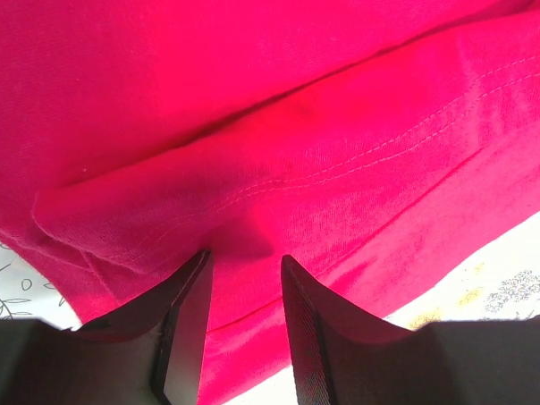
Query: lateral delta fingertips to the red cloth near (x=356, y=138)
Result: 3.4 cm to the right
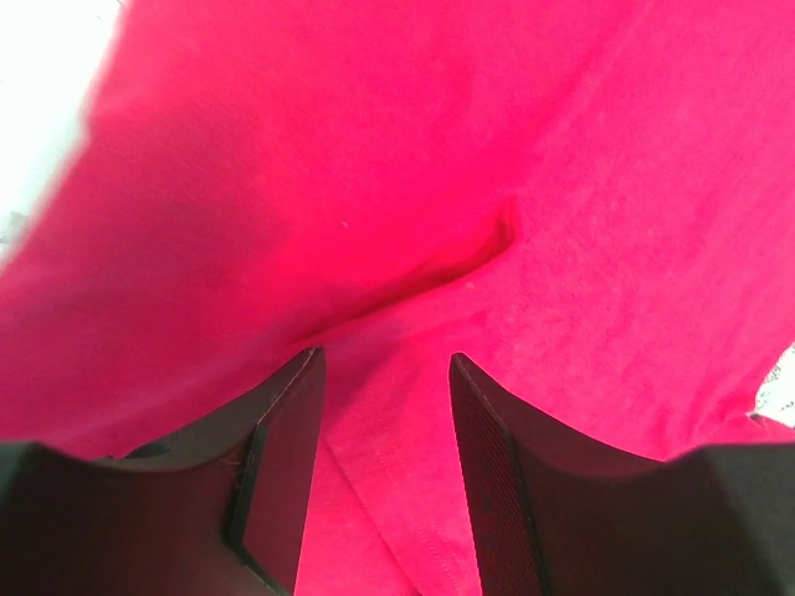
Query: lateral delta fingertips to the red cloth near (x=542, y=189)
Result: 5.6 cm to the right
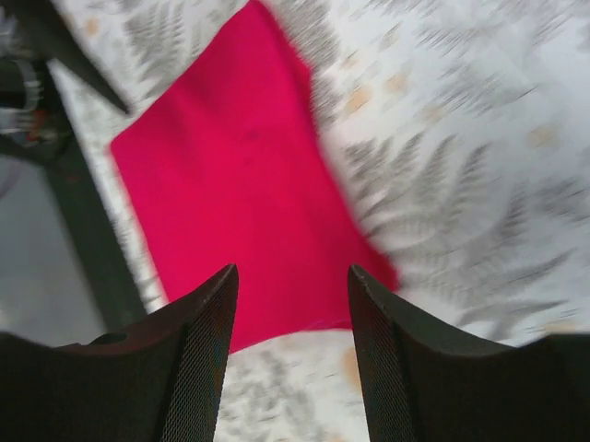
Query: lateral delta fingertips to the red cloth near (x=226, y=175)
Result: 5.6 cm to the left
